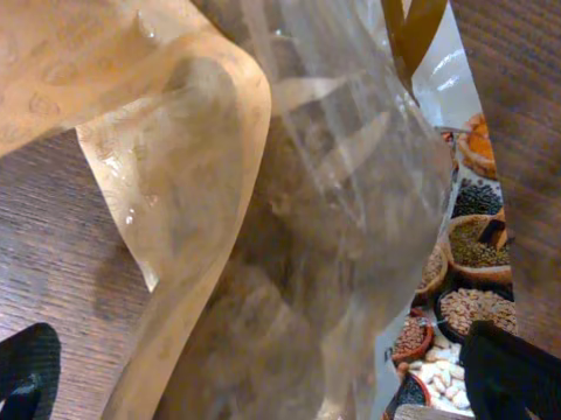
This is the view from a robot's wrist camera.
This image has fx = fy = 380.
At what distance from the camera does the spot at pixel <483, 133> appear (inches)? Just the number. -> 4.4
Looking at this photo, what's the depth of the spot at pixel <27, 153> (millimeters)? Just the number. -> 97
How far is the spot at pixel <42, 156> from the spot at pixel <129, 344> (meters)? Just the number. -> 0.059
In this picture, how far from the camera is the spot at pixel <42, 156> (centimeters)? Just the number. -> 9.8
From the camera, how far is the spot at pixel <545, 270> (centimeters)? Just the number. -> 12.6
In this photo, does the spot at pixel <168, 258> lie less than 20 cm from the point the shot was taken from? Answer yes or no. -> yes
